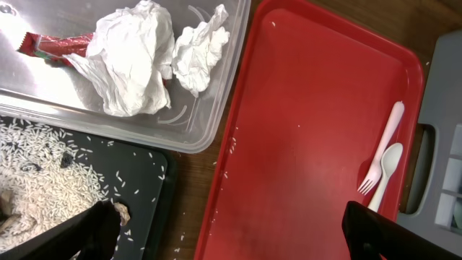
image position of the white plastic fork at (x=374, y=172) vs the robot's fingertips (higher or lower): higher
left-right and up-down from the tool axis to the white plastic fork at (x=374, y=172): right by 21.6 centimeters; down by 13.9 centimeters
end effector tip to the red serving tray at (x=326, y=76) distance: 30.1 centimeters
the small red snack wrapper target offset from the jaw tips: left by 17.8 centimeters; up by 4.6 centimeters; forward by 16.6 centimeters
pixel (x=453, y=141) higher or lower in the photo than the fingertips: higher
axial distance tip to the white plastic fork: 21.7 centimeters
